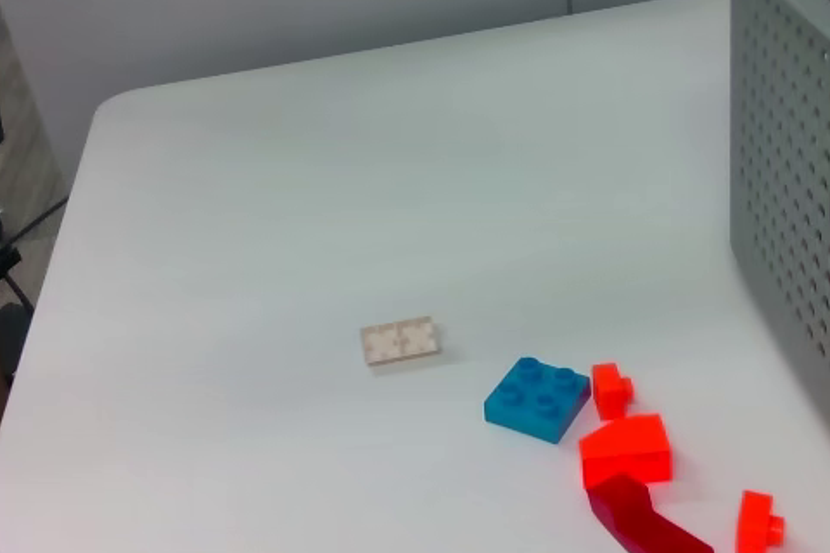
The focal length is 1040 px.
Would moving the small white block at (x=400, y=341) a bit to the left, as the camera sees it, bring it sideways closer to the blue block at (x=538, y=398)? No
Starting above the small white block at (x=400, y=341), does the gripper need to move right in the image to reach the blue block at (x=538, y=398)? Yes
